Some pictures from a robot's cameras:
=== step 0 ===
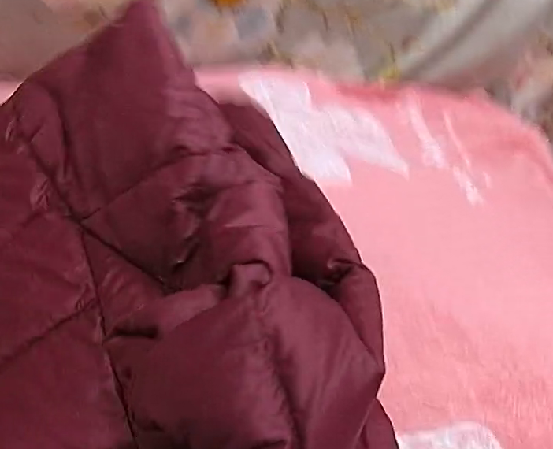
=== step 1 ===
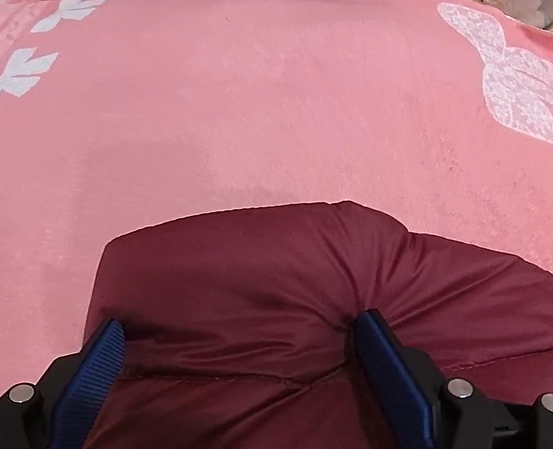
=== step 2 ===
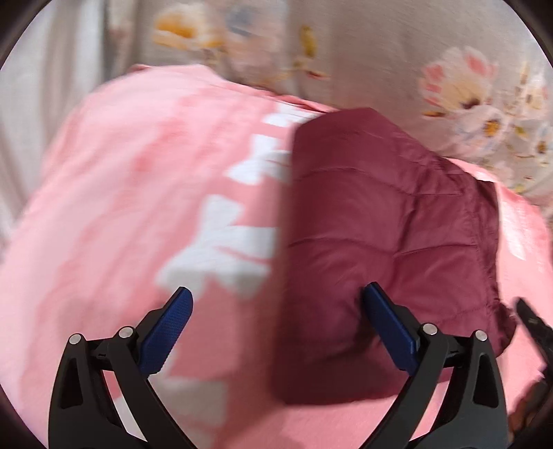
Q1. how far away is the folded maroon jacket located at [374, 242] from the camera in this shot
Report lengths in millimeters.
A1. 124

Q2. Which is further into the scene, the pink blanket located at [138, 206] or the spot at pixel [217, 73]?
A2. spot at pixel [217, 73]

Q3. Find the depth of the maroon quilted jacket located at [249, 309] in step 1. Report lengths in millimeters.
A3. 112

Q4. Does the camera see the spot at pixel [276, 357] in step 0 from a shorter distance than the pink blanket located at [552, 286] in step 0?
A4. Yes

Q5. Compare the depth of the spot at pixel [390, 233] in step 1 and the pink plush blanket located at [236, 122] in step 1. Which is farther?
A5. pink plush blanket located at [236, 122] in step 1

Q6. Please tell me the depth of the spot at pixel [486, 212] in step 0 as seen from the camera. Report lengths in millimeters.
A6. 604

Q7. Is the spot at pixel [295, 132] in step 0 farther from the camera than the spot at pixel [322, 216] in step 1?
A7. Yes

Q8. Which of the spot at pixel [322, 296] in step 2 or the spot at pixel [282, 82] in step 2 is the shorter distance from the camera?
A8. spot at pixel [322, 296] in step 2

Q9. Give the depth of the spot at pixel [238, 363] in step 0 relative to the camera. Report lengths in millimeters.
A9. 80

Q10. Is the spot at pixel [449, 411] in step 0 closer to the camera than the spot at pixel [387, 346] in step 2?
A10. No

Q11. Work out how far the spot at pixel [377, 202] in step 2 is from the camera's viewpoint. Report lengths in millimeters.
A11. 137

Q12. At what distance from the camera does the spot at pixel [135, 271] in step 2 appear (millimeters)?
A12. 159

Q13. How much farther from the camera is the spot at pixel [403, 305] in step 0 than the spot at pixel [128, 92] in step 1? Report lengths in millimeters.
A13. 111

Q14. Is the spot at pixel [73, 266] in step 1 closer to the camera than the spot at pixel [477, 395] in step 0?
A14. Yes

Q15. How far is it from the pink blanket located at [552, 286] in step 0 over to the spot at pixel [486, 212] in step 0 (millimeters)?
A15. 144

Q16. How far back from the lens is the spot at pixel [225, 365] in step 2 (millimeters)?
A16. 125

